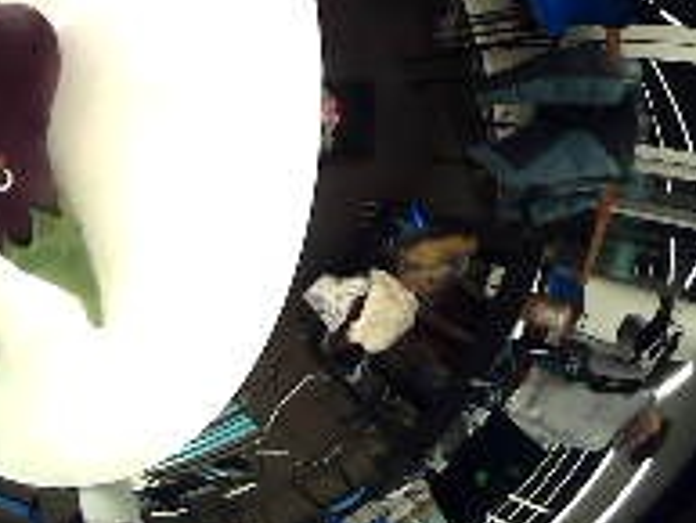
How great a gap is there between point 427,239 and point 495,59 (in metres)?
1.73

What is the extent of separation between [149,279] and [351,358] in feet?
4.12

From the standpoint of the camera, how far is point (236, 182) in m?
0.19

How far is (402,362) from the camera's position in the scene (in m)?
2.13

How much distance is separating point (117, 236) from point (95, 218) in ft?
0.07

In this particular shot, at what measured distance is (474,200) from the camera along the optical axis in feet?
7.12

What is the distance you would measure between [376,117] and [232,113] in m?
1.21

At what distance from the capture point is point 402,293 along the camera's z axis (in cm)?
128.2

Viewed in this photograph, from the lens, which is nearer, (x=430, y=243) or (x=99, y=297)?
(x=99, y=297)

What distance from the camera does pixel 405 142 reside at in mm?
1380

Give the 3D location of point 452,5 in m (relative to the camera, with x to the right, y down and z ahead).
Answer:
(0.843, -1.627, 1.257)

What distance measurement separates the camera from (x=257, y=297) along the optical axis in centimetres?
25.4

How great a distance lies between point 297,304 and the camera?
133.4 cm

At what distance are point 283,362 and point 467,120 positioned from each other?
1968 mm

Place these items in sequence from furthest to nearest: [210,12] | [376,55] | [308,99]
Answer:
[376,55] > [308,99] > [210,12]

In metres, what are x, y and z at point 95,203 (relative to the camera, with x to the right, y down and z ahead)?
(-0.171, -0.025, 0.134)

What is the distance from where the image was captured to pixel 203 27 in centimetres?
12.0

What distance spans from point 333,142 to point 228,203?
0.96 metres

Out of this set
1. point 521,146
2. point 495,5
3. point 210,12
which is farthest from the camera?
point 495,5

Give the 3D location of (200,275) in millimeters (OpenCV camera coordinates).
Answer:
(-120, 19, 209)

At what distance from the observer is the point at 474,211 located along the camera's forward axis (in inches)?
87.81

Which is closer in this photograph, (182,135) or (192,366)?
(182,135)

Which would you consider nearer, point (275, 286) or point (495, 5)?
point (275, 286)
